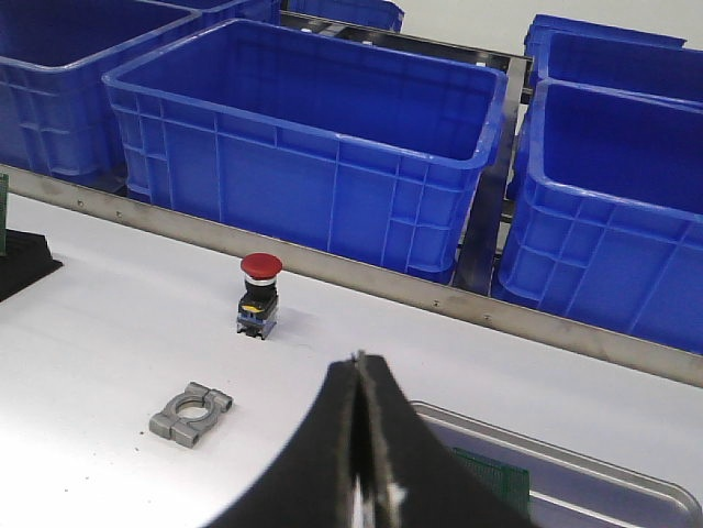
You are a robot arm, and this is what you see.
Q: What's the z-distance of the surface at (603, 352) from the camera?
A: 574 millimetres
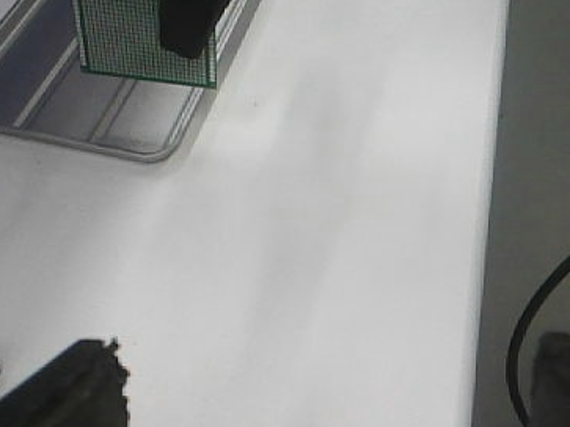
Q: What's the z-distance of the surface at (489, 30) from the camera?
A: 531 millimetres
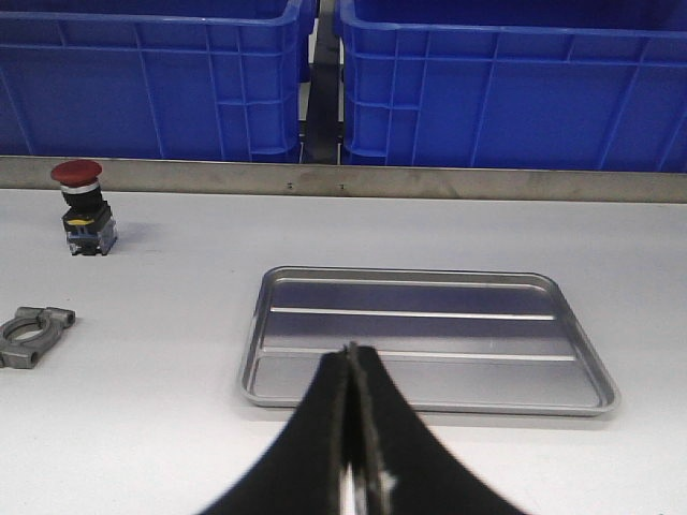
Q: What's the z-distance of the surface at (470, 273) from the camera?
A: 435 millimetres
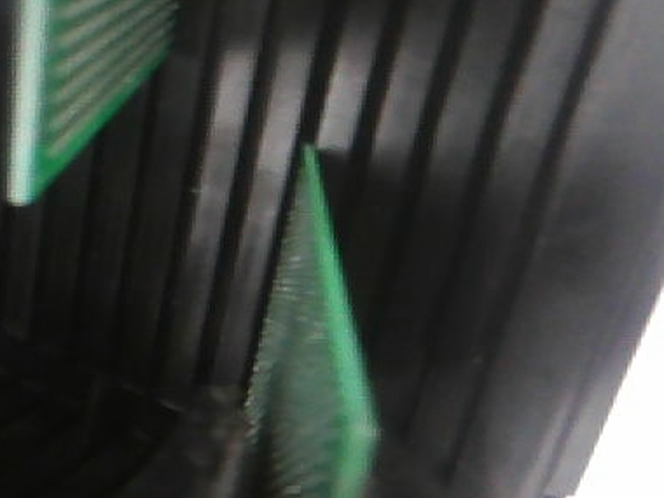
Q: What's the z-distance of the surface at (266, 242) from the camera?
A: 151 millimetres
